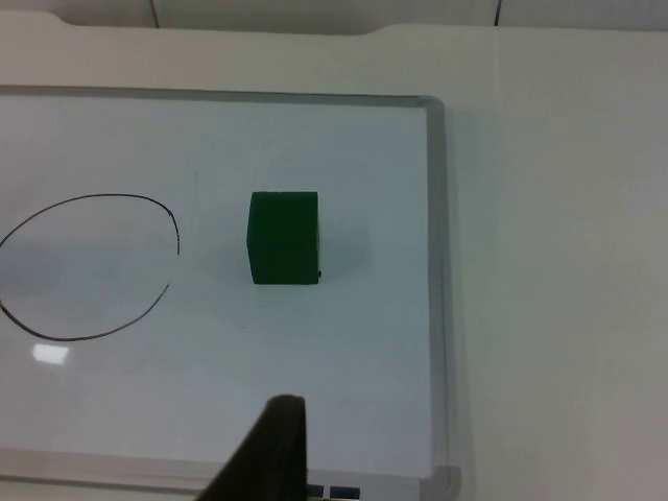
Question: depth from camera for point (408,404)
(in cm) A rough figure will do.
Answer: 41

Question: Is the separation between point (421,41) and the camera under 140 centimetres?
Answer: Yes.

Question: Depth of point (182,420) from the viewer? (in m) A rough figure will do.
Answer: 0.40

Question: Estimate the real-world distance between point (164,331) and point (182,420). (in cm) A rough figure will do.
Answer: 7

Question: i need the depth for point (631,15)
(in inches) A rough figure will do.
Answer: 27

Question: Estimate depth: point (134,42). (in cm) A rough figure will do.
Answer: 70

